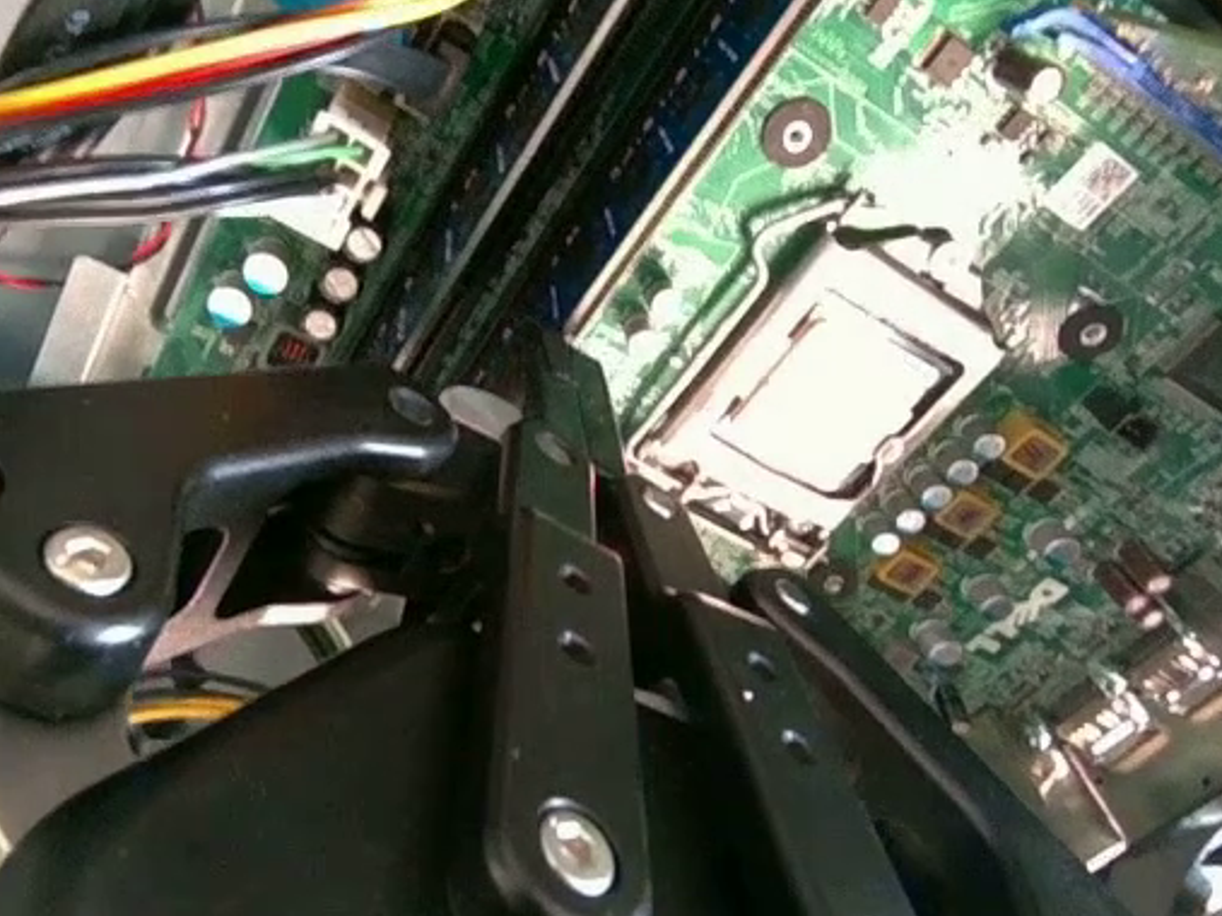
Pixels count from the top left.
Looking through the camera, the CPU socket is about 7.2 inches away.
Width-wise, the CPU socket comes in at 2.3 inches.
